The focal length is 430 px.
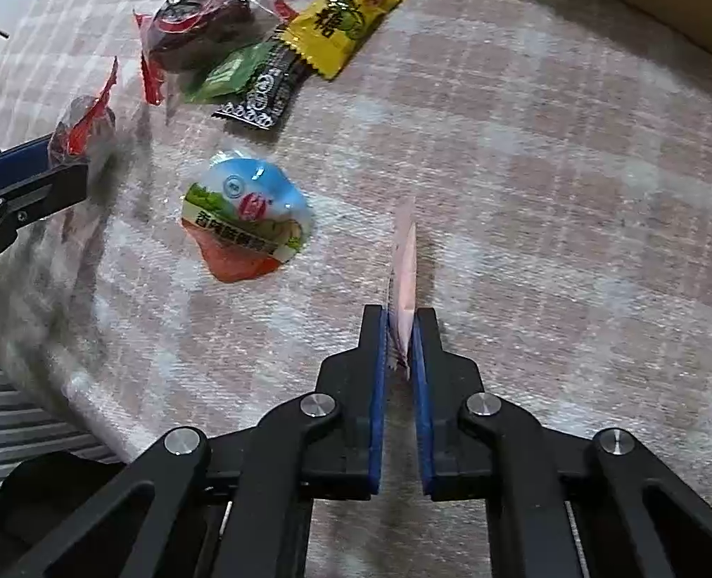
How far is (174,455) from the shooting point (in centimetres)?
7.0

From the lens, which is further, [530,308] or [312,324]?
[312,324]

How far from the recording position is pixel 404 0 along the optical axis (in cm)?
13.5

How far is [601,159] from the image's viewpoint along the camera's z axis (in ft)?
0.365

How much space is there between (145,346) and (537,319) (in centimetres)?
14.8

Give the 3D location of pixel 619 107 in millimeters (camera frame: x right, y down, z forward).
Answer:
(83, -54, 109)

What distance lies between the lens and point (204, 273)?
15.6 centimetres

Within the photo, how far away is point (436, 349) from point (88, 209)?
0.592 ft

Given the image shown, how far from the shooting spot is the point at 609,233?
0.110m

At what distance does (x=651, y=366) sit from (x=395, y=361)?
0.077 meters

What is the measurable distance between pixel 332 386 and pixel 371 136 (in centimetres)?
8.4

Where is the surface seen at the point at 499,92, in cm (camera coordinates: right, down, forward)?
(4.6, -6.2, 12.3)

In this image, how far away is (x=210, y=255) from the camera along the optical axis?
0.142 meters

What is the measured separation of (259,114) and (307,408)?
10.8 cm

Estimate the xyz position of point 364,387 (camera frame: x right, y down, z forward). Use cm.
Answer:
(0.2, 2.1, 9.1)

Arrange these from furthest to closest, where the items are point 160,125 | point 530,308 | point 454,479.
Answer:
point 160,125 > point 530,308 > point 454,479

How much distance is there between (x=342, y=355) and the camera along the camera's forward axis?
0.102 metres

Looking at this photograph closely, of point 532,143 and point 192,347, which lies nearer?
point 532,143

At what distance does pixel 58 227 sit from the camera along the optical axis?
19.4 cm

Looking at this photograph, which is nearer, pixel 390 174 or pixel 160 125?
pixel 390 174

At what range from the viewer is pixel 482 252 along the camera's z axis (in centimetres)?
12.3

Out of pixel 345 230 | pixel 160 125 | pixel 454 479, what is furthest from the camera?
pixel 160 125

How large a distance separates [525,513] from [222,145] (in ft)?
0.508
